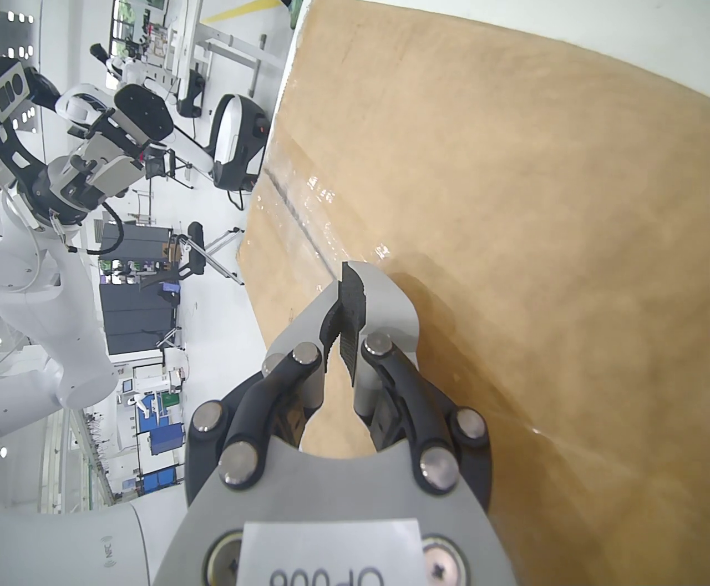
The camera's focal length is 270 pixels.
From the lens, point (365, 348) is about 8.5 centimetres away.
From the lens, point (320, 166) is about 15.8 centimetres away.
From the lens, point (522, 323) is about 7.4 centimetres away.
